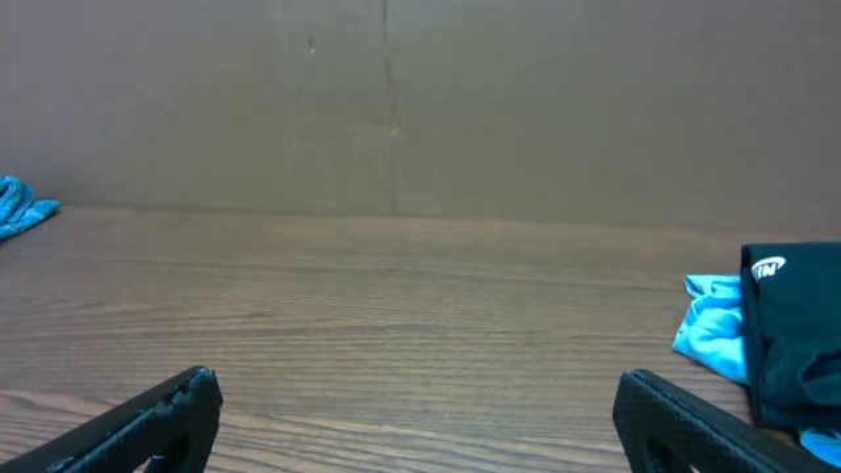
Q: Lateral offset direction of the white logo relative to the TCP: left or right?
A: Right
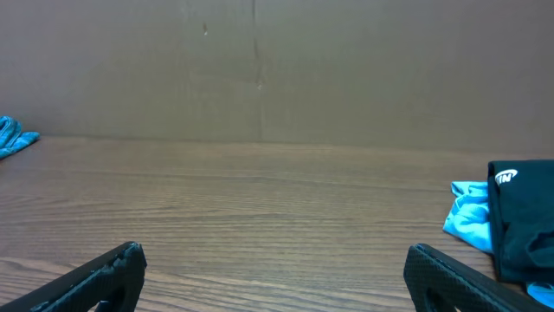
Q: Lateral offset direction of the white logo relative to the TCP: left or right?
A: Right
